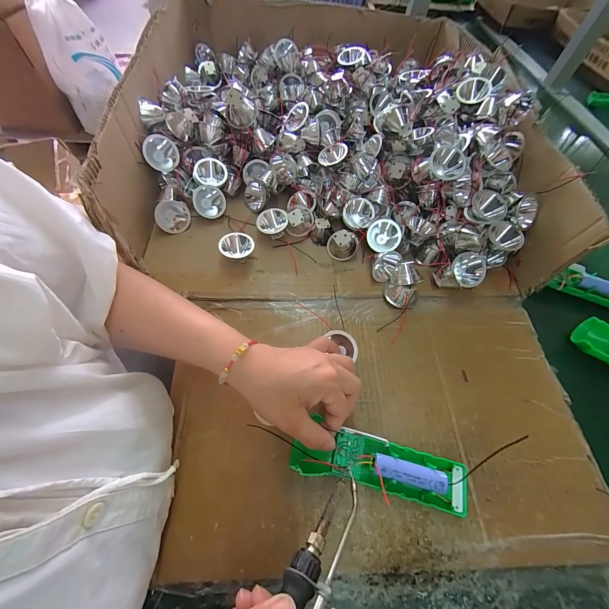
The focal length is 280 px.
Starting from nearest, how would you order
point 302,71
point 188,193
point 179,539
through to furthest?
point 179,539
point 188,193
point 302,71

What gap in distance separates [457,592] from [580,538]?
118 millimetres

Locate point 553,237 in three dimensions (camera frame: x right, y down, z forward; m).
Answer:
(0.288, -0.078, 0.326)

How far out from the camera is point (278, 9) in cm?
47.0

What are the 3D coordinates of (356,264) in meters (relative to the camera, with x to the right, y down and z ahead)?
(0.072, -0.055, 0.386)

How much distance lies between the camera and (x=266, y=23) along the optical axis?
1.588 feet

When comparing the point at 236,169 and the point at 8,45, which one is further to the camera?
the point at 8,45

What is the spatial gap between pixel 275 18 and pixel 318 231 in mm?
398

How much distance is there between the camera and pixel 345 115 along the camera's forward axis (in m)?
0.445

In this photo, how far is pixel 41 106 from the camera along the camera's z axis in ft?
3.538

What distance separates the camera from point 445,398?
30.8 cm

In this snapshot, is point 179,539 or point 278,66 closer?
point 179,539

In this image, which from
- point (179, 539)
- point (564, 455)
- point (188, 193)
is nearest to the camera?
point (179, 539)

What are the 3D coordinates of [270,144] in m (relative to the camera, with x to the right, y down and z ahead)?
(-0.048, -0.225, 0.394)

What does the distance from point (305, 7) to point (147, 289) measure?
54.3cm

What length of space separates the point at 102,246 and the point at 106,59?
133.1 cm

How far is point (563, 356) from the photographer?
1.136 ft

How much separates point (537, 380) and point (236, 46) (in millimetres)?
701

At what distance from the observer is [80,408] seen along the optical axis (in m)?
0.189

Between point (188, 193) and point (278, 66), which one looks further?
point (278, 66)

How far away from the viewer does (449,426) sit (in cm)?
29.2

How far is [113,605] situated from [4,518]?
90 mm

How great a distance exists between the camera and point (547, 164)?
0.329 meters
